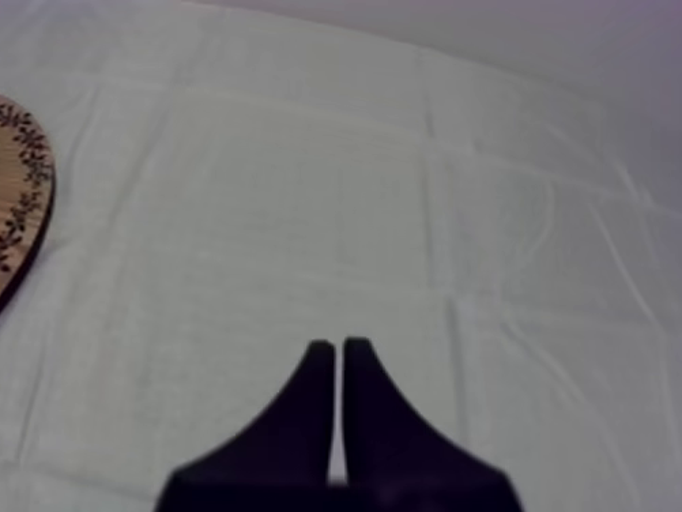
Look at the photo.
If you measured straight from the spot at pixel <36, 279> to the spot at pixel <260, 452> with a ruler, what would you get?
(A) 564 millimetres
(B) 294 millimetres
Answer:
B
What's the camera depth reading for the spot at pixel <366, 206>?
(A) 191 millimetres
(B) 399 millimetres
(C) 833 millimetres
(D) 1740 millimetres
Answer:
B
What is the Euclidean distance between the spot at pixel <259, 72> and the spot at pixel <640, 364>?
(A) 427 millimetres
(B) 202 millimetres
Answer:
A
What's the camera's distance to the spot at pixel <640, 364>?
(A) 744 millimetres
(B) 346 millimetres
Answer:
B
